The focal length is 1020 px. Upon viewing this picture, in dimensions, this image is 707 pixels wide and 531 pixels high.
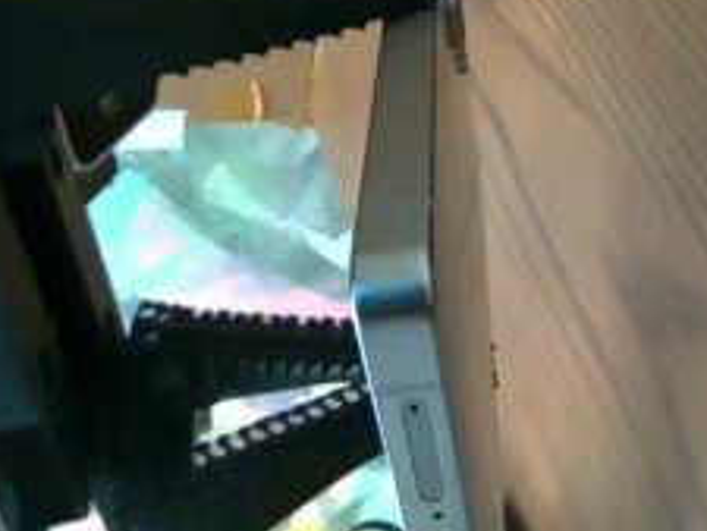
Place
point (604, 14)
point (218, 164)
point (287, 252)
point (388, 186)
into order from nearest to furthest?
1. point (388, 186)
2. point (604, 14)
3. point (218, 164)
4. point (287, 252)

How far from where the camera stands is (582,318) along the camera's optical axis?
396mm

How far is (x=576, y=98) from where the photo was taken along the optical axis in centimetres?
39.2

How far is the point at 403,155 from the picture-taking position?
0.418 ft

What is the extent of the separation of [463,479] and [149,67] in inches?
2.74

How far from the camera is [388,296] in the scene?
0.366ft

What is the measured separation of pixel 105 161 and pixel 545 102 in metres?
0.23

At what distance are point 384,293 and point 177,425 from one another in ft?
0.34

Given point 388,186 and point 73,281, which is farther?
point 73,281

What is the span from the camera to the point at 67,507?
0.18 metres

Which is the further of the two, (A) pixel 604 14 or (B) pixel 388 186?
(A) pixel 604 14

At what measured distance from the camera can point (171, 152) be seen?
2.908 feet

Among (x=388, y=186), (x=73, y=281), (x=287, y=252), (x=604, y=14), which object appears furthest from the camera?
(x=287, y=252)

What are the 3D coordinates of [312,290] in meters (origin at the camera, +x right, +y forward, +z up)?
(-0.038, 1.020, -0.024)

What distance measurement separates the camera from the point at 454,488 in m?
0.12

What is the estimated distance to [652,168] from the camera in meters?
0.34

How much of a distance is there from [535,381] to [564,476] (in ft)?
0.14

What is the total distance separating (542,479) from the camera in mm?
442

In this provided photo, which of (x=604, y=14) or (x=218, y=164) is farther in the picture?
(x=218, y=164)

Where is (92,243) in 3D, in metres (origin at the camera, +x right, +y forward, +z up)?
(-0.052, 0.210, 0.005)

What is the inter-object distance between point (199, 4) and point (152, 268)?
844mm

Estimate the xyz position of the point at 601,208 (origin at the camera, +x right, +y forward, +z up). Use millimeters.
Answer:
(94, 376, 21)

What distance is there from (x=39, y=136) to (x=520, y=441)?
0.32 meters
